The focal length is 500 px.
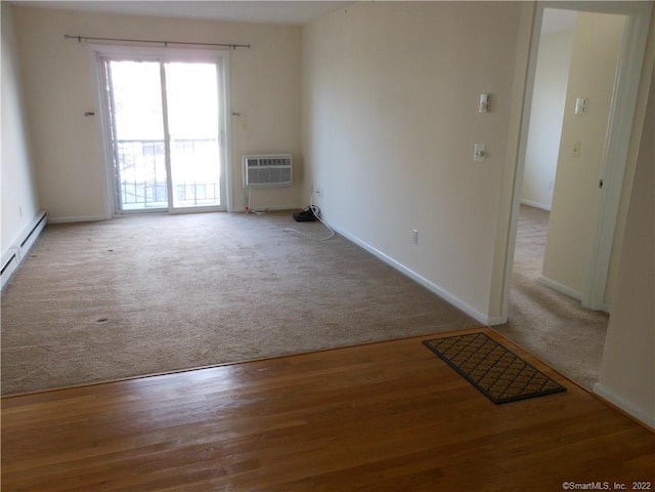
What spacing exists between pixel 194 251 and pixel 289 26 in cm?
340

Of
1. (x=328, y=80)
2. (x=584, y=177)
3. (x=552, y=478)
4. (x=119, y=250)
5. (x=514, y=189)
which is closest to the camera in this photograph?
(x=552, y=478)

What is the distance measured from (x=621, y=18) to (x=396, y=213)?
220 centimetres

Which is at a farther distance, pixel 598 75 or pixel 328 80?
pixel 328 80

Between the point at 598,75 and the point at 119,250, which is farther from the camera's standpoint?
the point at 119,250

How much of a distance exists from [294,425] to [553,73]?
6.85m

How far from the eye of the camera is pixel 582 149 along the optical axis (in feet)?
12.6

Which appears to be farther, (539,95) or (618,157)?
(539,95)

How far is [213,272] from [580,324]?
292cm

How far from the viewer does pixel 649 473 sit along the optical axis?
202cm

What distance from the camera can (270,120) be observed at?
687 centimetres

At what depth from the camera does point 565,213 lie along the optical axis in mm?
4023

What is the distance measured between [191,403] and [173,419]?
5.8 inches

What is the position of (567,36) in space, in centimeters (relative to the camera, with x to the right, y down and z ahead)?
(329, -287, 691)

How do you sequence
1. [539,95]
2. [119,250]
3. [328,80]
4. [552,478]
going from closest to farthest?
1. [552,478]
2. [119,250]
3. [328,80]
4. [539,95]

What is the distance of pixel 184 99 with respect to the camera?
6523mm

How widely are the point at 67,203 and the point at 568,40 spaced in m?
6.92

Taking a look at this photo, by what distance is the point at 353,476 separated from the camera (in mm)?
1985

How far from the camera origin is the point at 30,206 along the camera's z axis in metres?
5.50

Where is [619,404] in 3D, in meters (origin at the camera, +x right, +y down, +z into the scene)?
(1.42, 0.77, 2.45)

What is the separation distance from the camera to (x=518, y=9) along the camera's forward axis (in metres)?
2.96

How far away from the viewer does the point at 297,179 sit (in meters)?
7.20

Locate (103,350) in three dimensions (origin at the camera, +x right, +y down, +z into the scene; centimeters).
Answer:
(-132, 61, 297)
